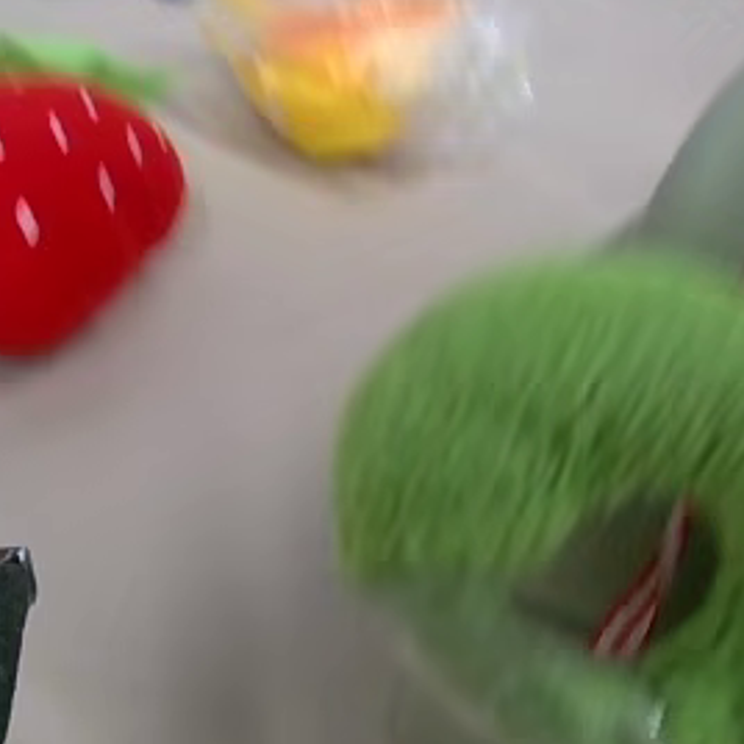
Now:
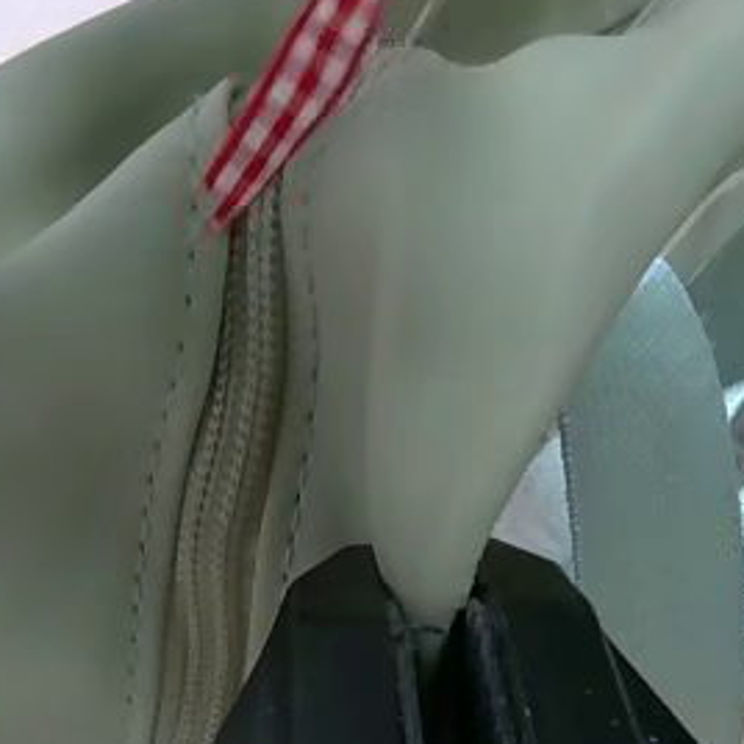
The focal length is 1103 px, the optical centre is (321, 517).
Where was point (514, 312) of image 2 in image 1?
out of view
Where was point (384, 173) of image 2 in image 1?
out of view
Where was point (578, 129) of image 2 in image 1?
out of view
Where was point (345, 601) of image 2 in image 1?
on the gripper
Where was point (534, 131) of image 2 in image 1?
out of view
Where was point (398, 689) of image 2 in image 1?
on the gripper
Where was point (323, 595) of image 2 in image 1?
on the gripper
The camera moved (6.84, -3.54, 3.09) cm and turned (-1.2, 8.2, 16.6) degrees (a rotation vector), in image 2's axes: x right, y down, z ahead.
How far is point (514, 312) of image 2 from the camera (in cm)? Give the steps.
In image 1: out of view, so can't triangulate
Depth by eye ≈ 8.0 cm
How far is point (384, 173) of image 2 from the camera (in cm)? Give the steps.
In image 1: out of view, so can't triangulate
Depth by eye ≈ 9.0 cm
